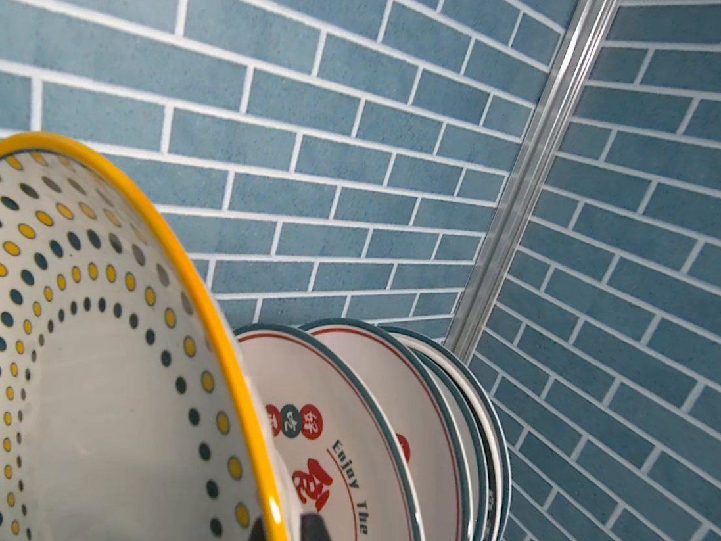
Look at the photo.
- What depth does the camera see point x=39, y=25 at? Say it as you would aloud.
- Twenty-six centimetres
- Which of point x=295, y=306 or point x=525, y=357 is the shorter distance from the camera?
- Point x=295, y=306
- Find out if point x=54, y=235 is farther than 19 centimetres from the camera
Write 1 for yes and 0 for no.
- 0
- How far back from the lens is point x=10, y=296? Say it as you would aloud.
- Fifteen centimetres
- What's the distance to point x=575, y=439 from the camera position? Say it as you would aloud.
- Sixty-three centimetres
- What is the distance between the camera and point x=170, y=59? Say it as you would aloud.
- Thirty-two centimetres
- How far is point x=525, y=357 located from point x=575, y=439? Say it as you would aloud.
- Eleven centimetres
